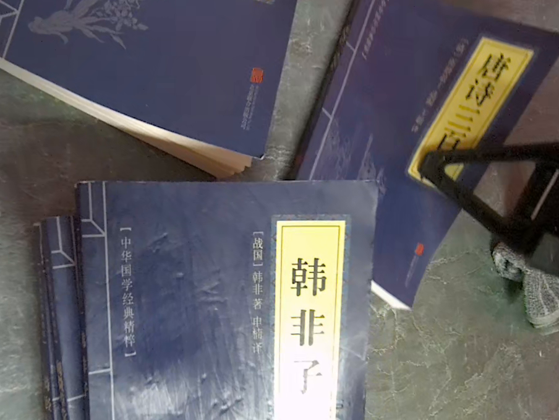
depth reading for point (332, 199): 7.6in.
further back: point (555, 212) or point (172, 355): Point (555, 212).
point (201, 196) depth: 6.8in.
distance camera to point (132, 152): 7.8in.
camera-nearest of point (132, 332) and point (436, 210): Point (132, 332).
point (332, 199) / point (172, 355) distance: 3.6in.
